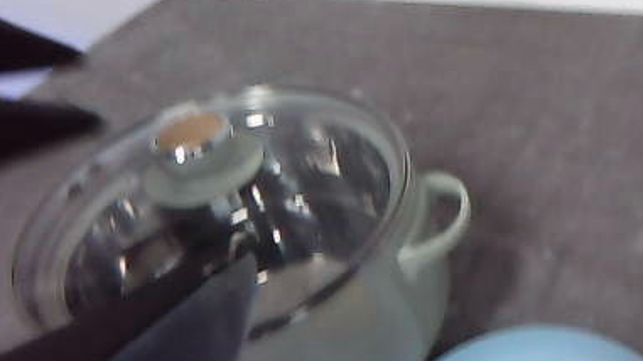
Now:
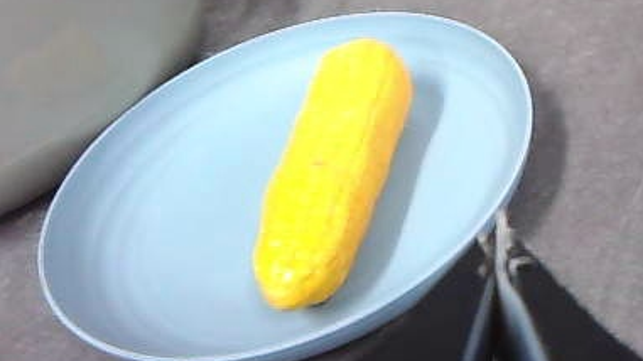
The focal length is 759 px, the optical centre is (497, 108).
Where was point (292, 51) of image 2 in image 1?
[522, 348]
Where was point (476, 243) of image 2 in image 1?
on the gripper
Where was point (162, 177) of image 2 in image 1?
out of view
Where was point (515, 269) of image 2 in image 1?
on the gripper
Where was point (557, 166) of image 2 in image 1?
out of view
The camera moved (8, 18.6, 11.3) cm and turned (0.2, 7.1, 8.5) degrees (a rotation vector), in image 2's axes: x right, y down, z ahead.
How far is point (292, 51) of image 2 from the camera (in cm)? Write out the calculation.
Match in image 1: (522, 348)
Lens distortion: small
Without the rotation = (522, 348) rotated by (-0.2, -7.1, -8.5) degrees = (464, 352)
Shift in y = 352 - 51 = 301 px
Pixels from centre = 352 - 108 = 244 px
Depth = (focal length · move down - pixels from centre · move ahead) / shift = (759 · 18.6 - 244 · 11.3) / 301 = (14117.4 - 2757.2) / 301 = 11360.2 / 301 = 37.7 cm
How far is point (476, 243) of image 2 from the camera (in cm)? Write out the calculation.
Match in image 1: it moves with the camera, so can't triangulate
Depth by eye ≈ 12.4 cm
